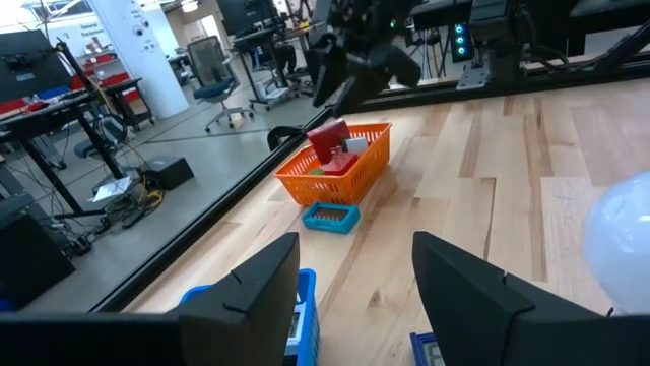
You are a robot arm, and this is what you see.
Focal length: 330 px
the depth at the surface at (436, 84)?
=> 68.5 cm
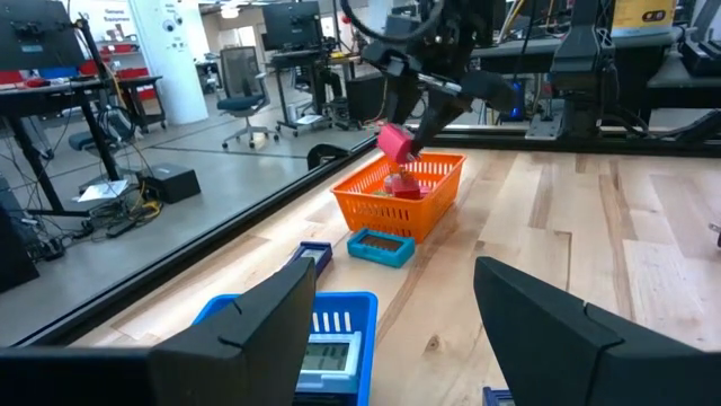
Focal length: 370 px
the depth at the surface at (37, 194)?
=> 289.1 cm
